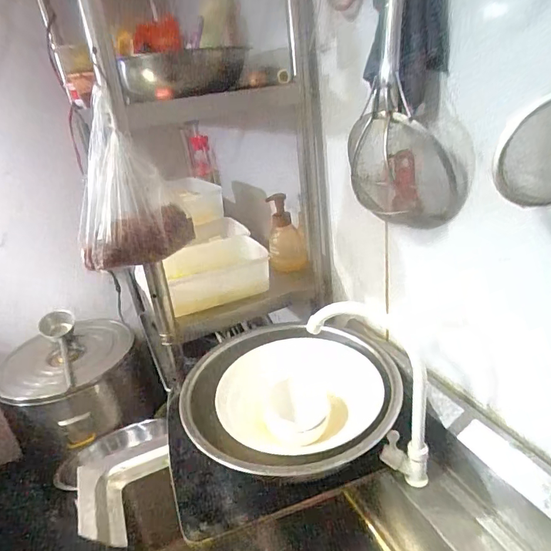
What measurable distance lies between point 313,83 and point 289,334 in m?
0.50

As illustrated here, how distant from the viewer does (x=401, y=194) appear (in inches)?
26.32

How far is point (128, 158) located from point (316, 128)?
14.72 inches

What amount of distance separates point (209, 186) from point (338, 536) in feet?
2.97

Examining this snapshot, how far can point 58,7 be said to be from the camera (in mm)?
1086

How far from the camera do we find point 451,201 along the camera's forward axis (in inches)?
23.96

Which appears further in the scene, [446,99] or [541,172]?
[446,99]

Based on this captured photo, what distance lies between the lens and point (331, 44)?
727mm

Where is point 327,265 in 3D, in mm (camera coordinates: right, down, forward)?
(122, -24, 1009)

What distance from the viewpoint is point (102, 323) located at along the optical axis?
5.518 ft

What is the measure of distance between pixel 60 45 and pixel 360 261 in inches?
40.12

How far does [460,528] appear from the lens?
0.63 meters

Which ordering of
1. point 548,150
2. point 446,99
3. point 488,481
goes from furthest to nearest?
point 488,481, point 446,99, point 548,150

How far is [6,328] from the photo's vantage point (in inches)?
60.18

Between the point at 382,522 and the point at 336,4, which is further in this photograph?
the point at 382,522

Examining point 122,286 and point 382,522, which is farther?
point 122,286

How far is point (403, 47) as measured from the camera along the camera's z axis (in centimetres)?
53.8

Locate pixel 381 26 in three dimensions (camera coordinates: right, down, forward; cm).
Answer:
(13.5, -31.8, 55.0)

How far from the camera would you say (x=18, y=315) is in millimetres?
1546

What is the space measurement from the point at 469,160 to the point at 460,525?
1.717ft

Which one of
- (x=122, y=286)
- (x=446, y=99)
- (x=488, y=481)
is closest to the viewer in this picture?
(x=446, y=99)

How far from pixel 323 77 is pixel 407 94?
10.01 inches

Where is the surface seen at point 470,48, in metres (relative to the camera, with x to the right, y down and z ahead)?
(0.239, -0.278, 0.527)
